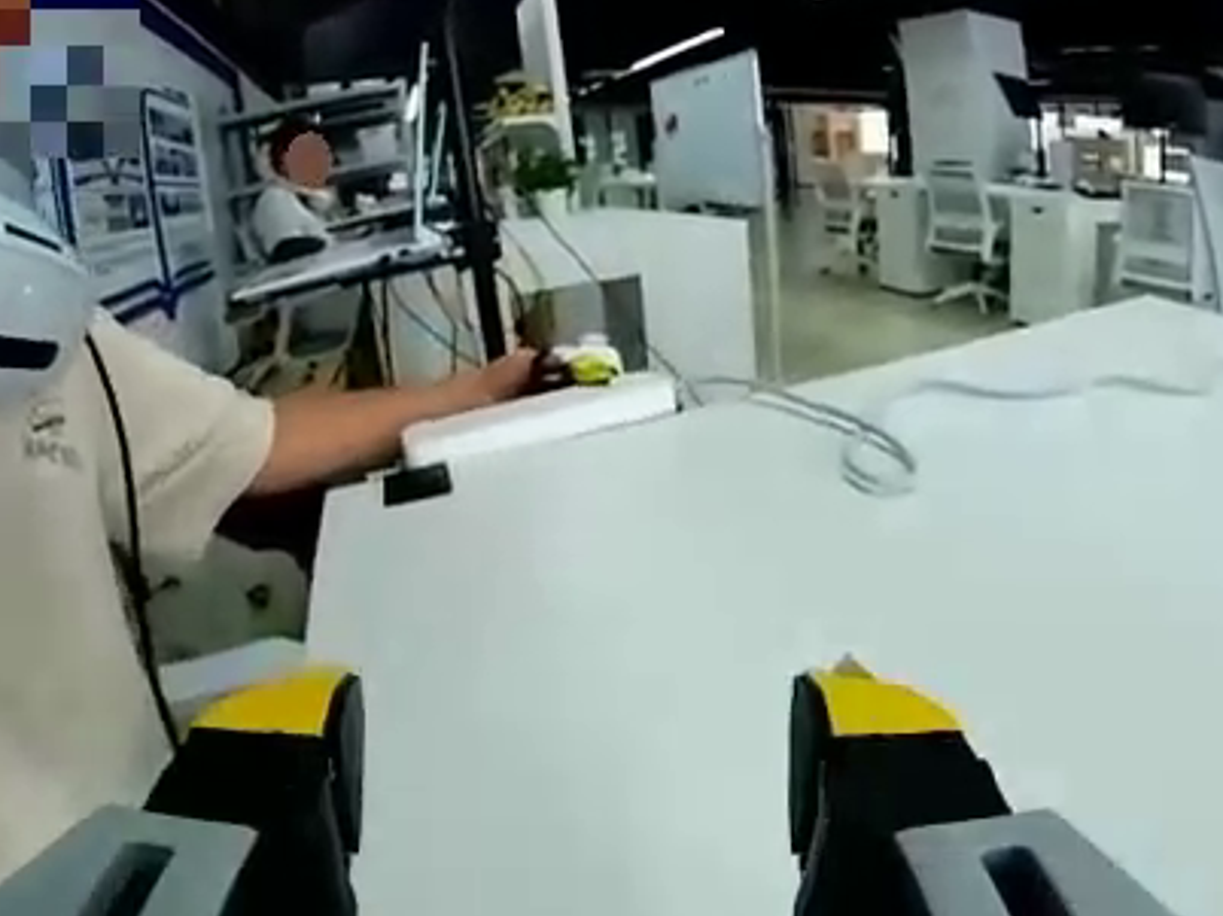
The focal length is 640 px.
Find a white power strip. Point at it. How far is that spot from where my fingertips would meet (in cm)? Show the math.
Where the fingertips would meet: at (629, 652), depth ≈ 12.8 cm
White power strip: at (634, 397), depth ≈ 54.1 cm
Ahead = object depth - fingertip depth = 54.1 - 12.8 = 41.3 cm
Right of the fingertips ≈ 3.8 cm
Down from the fingertips ≈ -5.0 cm
Distance = √(ahead² + right² + down²) = √(41.3² + 3.8² + (-5.0)²) = 41.8 cm
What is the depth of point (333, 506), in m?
0.425
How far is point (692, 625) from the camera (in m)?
0.280
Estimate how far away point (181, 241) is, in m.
3.012
